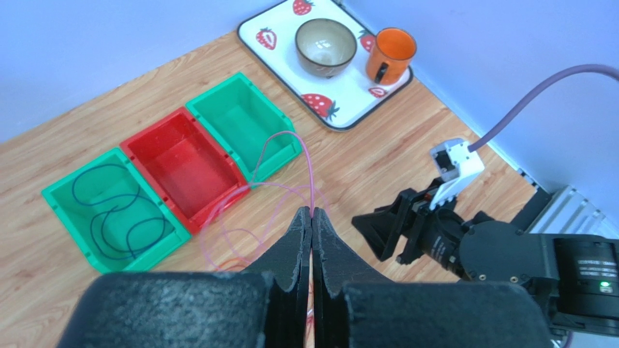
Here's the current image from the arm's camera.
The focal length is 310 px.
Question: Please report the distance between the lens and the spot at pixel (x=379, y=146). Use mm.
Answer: 646mm.

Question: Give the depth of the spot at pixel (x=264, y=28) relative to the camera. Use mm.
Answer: 723mm.

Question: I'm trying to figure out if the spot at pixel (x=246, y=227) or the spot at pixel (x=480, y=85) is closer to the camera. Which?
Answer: The spot at pixel (x=246, y=227).

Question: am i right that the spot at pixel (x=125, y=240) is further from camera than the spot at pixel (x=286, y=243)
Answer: Yes.

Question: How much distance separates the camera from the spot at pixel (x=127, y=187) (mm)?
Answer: 543mm.

